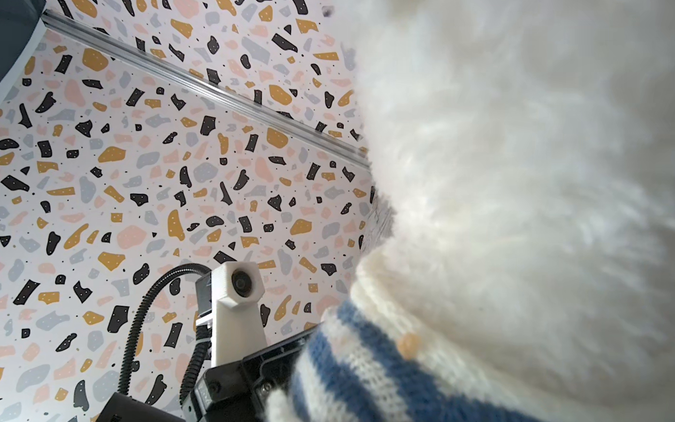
Q1. Using depth, how far is point (x=211, y=410) from point (x=47, y=67)? Use cm.
A1. roughly 103.2 cm

Q2. what depth is point (x=211, y=410) at
Use cm.
A2. roughly 17.8 cm

Q3. Need depth of point (x=74, y=402) from the camera. Use cm.
A3. roughly 61.6 cm

